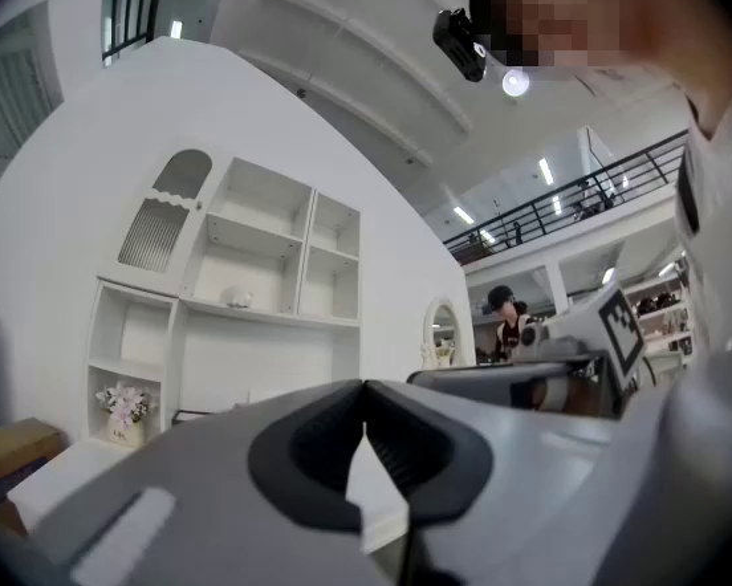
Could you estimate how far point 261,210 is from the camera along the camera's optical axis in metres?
0.928

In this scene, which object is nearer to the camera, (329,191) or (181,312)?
(181,312)

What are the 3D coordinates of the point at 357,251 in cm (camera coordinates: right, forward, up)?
(-4.3, 98.5, 21.0)

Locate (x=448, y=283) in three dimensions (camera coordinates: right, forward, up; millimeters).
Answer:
(848, 1973, 96)

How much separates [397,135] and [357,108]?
44.26 inches

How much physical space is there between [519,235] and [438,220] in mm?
2281

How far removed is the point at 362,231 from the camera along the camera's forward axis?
1.020m

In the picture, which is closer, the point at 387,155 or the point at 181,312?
the point at 181,312

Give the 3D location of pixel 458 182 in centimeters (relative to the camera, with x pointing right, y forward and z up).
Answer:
(249.9, 466.6, 293.1)

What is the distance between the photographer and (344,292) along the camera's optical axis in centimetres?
100.5

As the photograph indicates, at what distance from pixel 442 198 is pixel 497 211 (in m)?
1.862

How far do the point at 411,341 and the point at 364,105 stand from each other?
4.685 m

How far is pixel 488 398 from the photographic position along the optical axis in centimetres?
10.0

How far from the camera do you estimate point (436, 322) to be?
1.669 metres

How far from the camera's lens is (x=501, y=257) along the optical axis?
3232mm

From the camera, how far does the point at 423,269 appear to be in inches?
68.03

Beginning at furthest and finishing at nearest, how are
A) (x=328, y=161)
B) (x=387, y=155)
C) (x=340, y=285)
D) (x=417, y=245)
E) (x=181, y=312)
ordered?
(x=387, y=155) → (x=417, y=245) → (x=328, y=161) → (x=340, y=285) → (x=181, y=312)

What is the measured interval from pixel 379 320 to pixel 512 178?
584.3 cm

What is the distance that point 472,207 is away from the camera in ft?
17.088

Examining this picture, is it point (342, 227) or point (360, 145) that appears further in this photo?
point (360, 145)

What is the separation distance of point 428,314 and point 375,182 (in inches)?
48.71

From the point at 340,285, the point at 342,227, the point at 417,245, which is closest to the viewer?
the point at 340,285

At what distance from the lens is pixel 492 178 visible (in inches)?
170.14
